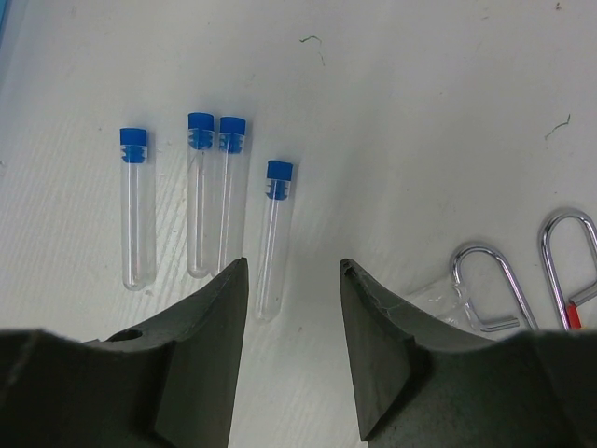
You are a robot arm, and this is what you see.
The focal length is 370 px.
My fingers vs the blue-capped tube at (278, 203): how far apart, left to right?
9 mm to the left
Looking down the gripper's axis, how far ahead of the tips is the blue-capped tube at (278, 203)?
49 mm
